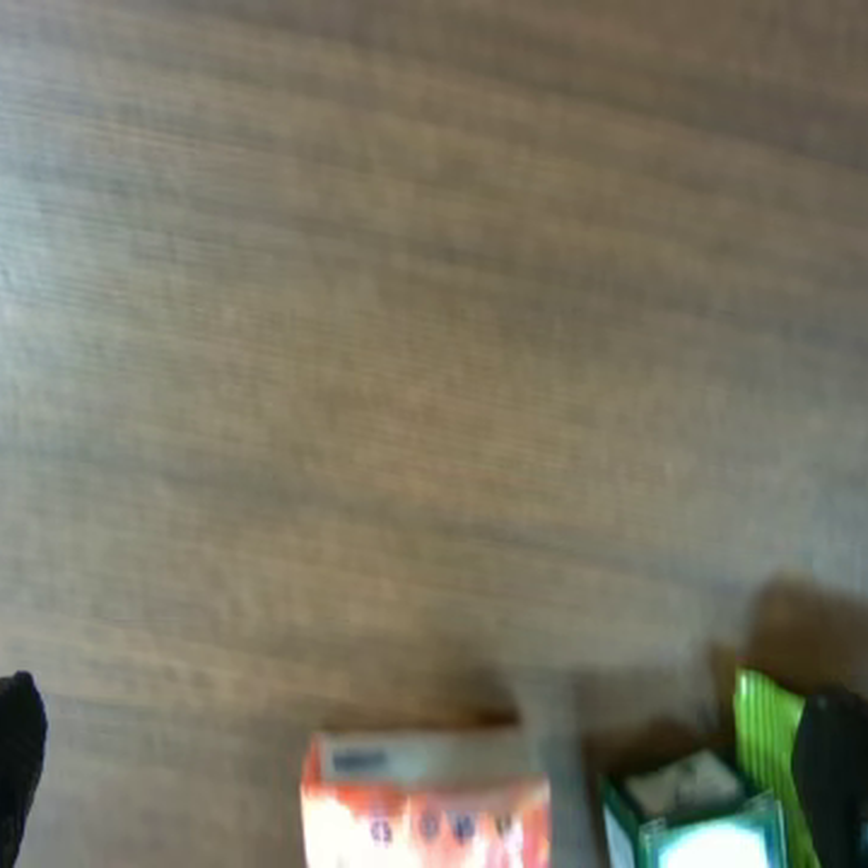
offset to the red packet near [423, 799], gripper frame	1 mm right, 63 mm down, 42 mm forward
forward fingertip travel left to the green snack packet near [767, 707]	61 mm
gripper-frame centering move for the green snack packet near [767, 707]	77 mm right, 56 mm down
